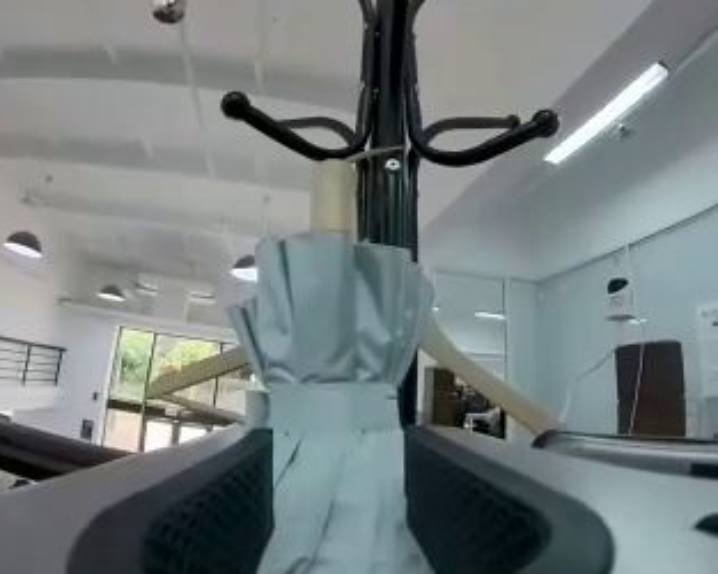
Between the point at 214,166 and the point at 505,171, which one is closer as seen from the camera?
the point at 505,171

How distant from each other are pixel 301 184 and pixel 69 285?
15.544 feet

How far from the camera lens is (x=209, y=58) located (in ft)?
8.04

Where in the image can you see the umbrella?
(342,487)

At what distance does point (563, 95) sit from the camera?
1.07m

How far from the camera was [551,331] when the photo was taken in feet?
11.35

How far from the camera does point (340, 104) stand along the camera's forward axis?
3061 millimetres

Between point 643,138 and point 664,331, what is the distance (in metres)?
1.48

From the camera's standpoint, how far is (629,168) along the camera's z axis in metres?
2.28

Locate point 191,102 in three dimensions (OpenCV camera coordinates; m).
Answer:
(-1.607, -1.775, 2.863)

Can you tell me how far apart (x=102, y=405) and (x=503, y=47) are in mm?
7457

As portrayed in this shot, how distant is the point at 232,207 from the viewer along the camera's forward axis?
4528 mm

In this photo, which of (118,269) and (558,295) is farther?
(118,269)

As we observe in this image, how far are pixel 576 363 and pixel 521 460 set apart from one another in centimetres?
373.8

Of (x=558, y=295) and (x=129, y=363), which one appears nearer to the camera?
(x=558, y=295)

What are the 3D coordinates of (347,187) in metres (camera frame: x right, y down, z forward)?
(-0.005, -0.048, 0.161)

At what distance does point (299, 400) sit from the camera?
128 mm

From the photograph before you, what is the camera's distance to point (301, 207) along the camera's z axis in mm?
4660
